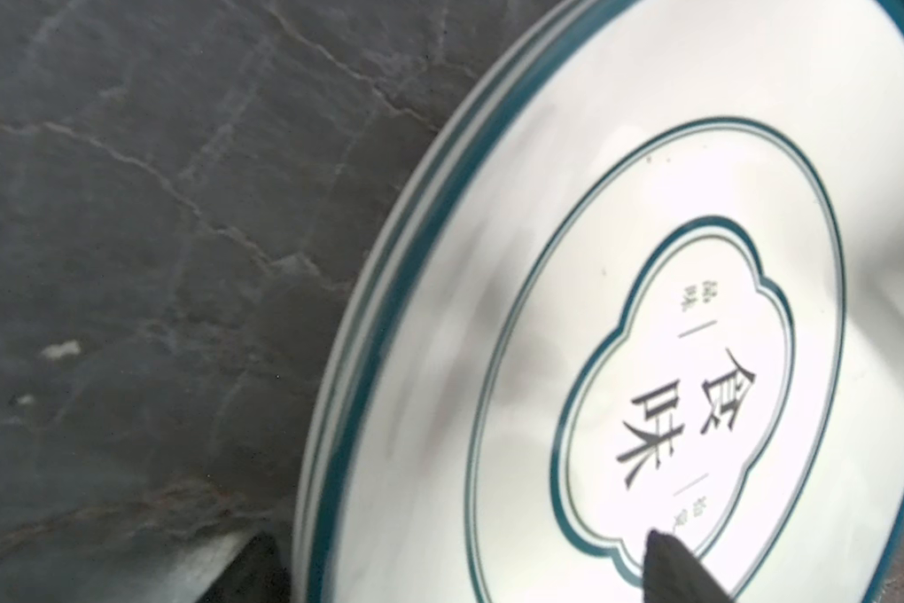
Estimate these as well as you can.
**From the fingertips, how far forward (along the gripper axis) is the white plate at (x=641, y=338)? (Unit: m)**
Approx. 0.042m.

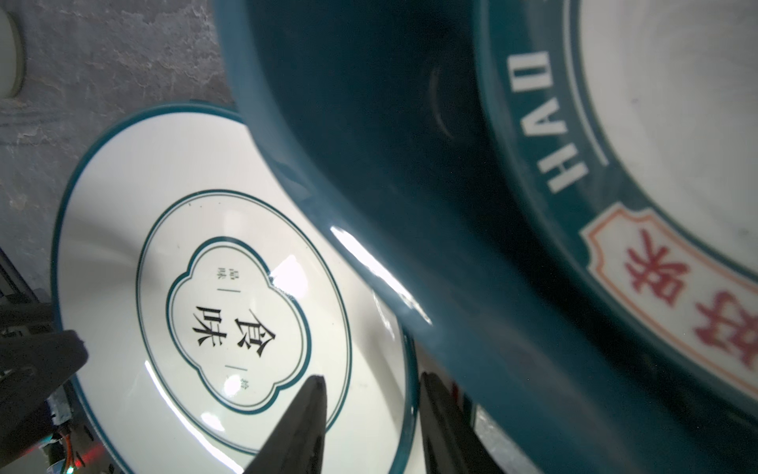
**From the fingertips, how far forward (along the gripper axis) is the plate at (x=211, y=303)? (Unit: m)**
Approx. 0.047m.

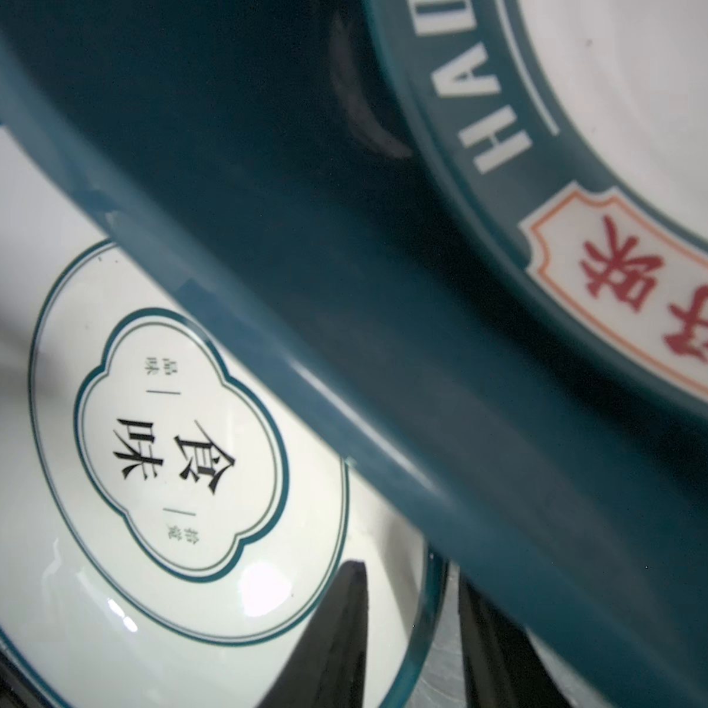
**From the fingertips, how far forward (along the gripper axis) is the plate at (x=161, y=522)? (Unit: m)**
Approx. 0.038m.

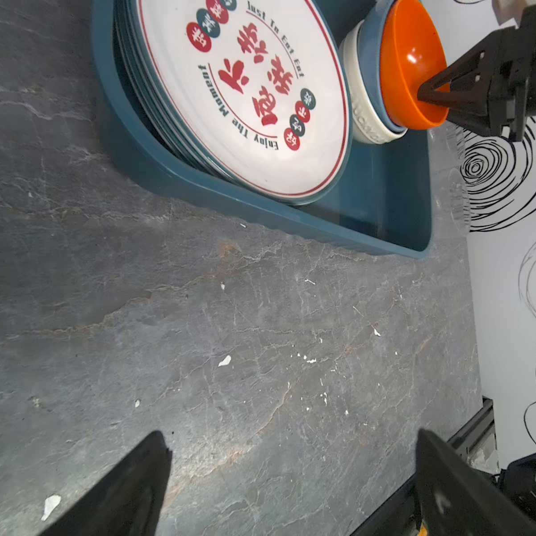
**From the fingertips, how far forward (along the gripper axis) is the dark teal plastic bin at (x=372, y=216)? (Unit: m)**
Approx. 0.318m.

